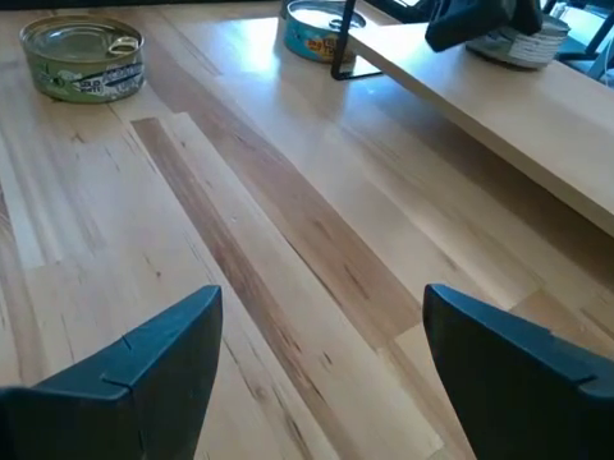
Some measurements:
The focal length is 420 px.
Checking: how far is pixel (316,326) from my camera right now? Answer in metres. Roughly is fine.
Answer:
~0.21 meters
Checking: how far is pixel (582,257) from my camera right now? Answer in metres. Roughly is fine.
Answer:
~0.29 meters
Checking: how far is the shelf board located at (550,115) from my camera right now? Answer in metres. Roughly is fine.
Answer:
~0.33 meters
